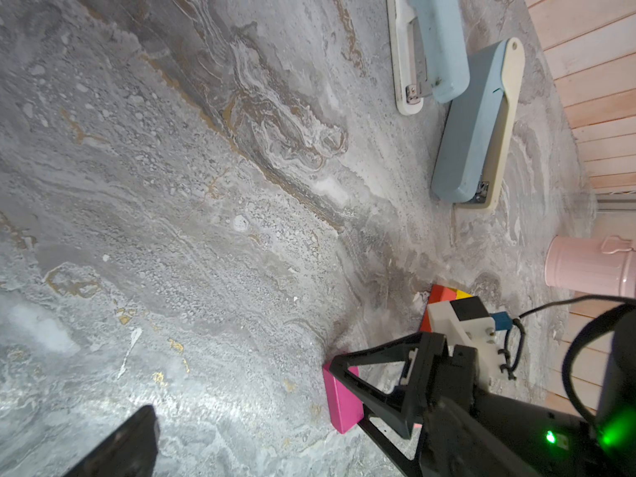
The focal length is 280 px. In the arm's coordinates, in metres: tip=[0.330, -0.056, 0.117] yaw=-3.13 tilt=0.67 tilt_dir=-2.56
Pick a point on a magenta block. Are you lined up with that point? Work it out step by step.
Magenta block: pixel (345, 407)
Spot straight below the gripper: (207, 321)
Offset right in the picture: about 0.107 m
Offset up in the picture: about -0.088 m
Picture right, in the arm's axes = (cos(yaw), sin(yaw)) = (cos(-3.13), sin(-3.13)) = (-1.000, -0.012)
Picture up, in the arm's axes = (-sin(yaw), cos(yaw)) = (0.012, -1.000)
Move = offset right * picture right + offset up * picture up = 0.107 * (-1.000, -0.012) + (-0.088) * (0.012, -1.000) = (-0.108, 0.087) m
Target = tip + move = (0.330, -0.056) + (-0.108, 0.087) = (0.222, 0.031) m
Length of the move = sqrt((-0.108)^2 + 0.087^2) = 0.139 m
Lined up (within 0.02 m)? 0.139 >= 0.02, so no
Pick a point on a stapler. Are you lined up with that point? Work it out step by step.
Stapler: pixel (426, 25)
Spot straight below the gripper: (207, 321)
Offset right in the picture: about 0.152 m
Offset up in the picture: about 0.191 m
Picture right, in the arm's axes = (cos(yaw), sin(yaw)) = (cos(-3.13), sin(-3.13)) = (-1.000, -0.012)
Picture up, in the arm's axes = (-sin(yaw), cos(yaw)) = (0.012, -1.000)
Move = offset right * picture right + offset up * picture up = 0.152 * (-1.000, -0.012) + 0.191 * (0.012, -1.000) = (-0.150, -0.193) m
Target = tip + move = (0.330, -0.056) + (-0.150, -0.193) = (0.180, -0.249) m
Length of the move = sqrt((-0.150)^2 + (-0.193)^2) = 0.244 m
Lined up (within 0.02 m)? 0.244 >= 0.02, so no
